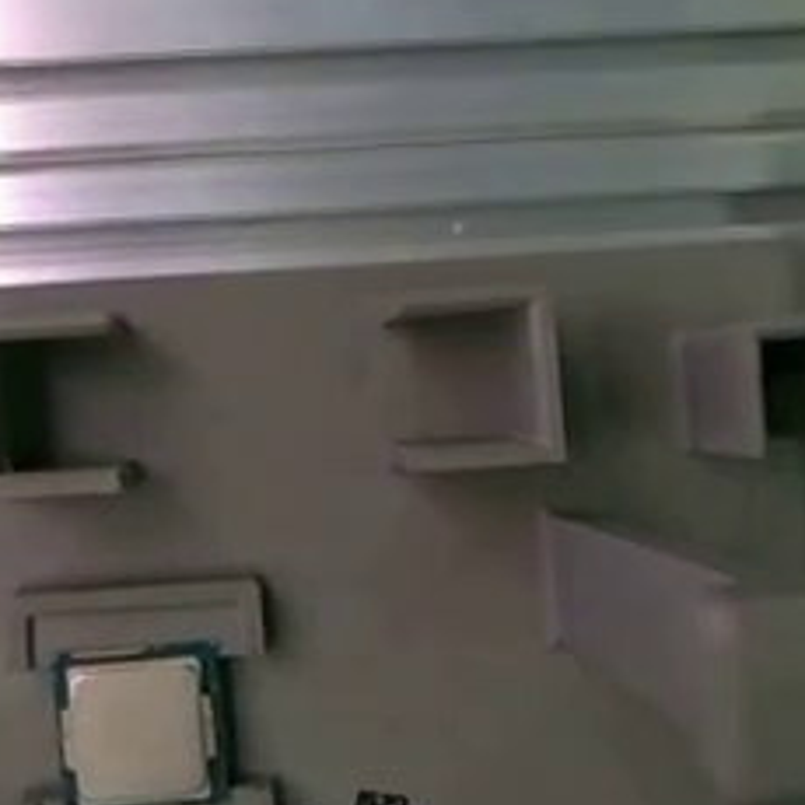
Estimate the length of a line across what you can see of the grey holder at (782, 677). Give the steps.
Real size ≈ 2.8 cm
Edges: (698, 769), (747, 583)
Apparent size = sqrt((747 - 698)^2 + (769 - 583)^2) = 192 px
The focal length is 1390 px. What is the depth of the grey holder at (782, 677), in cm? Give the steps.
Distance = focal length * real size / apparent size = 1390 * 2.8 / 192 = 20.3 cm
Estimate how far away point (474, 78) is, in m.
0.340
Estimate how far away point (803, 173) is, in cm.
34.1
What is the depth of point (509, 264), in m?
0.334
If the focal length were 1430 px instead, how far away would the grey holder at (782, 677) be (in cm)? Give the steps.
Distance = focal length * real size / apparent size = 1430 * 2.8 / 192 = 20.9 cm
